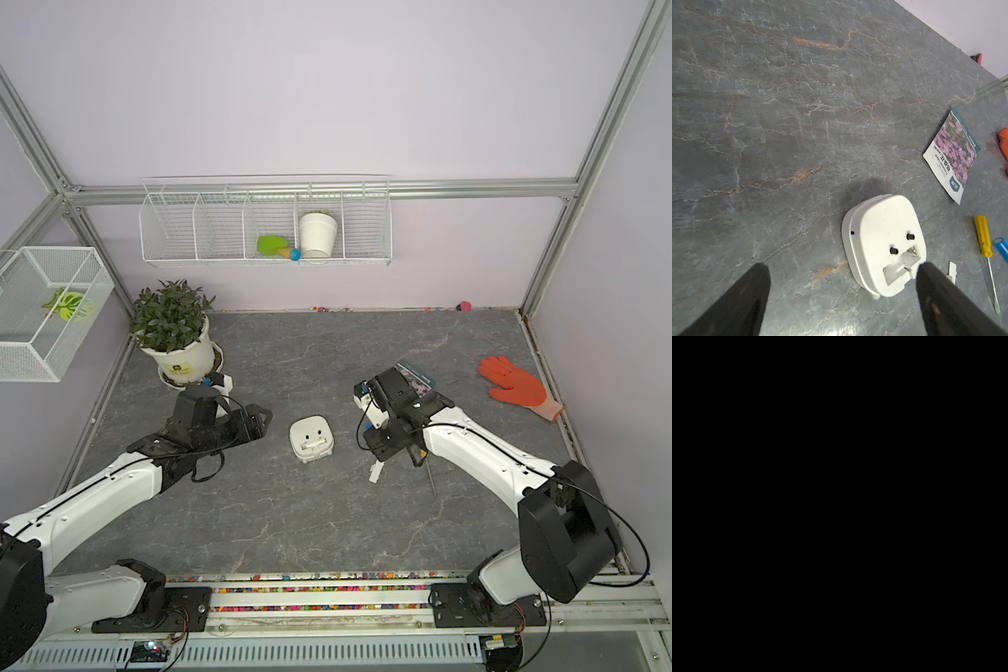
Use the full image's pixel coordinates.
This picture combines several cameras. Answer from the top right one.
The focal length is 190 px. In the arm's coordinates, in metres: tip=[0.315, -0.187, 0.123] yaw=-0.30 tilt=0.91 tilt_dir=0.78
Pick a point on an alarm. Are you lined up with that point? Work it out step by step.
Alarm: pixel (883, 244)
Going straight down, the gripper lands at: (783, 251)
Gap right in the image ≈ 0.093 m
Gap up in the image ≈ 0.005 m
Image right, in the arm's axes = (cos(yaw), sin(yaw)) = (cos(-0.30), sin(-0.30)) = (0.955, -0.296)
Image up, in the arm's axes = (-sin(yaw), cos(yaw)) = (0.296, 0.955)
Move = gap right × image right + gap up × image up = 0.093 × (0.955, -0.296) + 0.005 × (0.296, 0.955) = (0.090, -0.023) m
Target = tip + move = (0.315, -0.187) + (0.090, -0.023) = (0.405, -0.210) m
Distance to move = √(0.090² + (-0.023)²) = 0.093 m
Lined up (within 0.02 m)? 0.093 ≥ 0.02, so no
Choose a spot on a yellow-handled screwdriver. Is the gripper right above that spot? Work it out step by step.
Yellow-handled screwdriver: pixel (983, 235)
Going straight down, the gripper lands at: (783, 251)
Gap right in the image ≈ 0.359 m
Gap up in the image ≈ 0.006 m
Image right, in the arm's axes = (cos(yaw), sin(yaw)) = (cos(-0.30), sin(-0.30)) = (0.955, -0.296)
Image up, in the arm's axes = (-sin(yaw), cos(yaw)) = (0.296, 0.955)
Move = gap right × image right + gap up × image up = 0.359 × (0.955, -0.296) + 0.006 × (0.296, 0.955) = (0.345, -0.101) m
Target = tip + move = (0.315, -0.187) + (0.345, -0.101) = (0.660, -0.288) m
Distance to move = √(0.345² + (-0.101)²) = 0.359 m
Lined up (within 0.02 m)? 0.359 ≥ 0.02, so no
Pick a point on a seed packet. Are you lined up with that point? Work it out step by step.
Seed packet: pixel (953, 154)
Going straight down, the gripper lands at: (783, 251)
Gap right in the image ≈ 0.303 m
Gap up in the image ≈ 0.144 m
Image right, in the arm's axes = (cos(yaw), sin(yaw)) = (cos(-0.30), sin(-0.30)) = (0.955, -0.296)
Image up, in the arm's axes = (-sin(yaw), cos(yaw)) = (0.296, 0.955)
Move = gap right × image right + gap up × image up = 0.303 × (0.955, -0.296) + 0.144 × (0.296, 0.955) = (0.332, 0.048) m
Target = tip + move = (0.315, -0.187) + (0.332, 0.048) = (0.647, -0.139) m
Distance to move = √(0.332² + 0.048²) = 0.335 m
Lined up (within 0.02 m)? 0.335 ≥ 0.02, so no
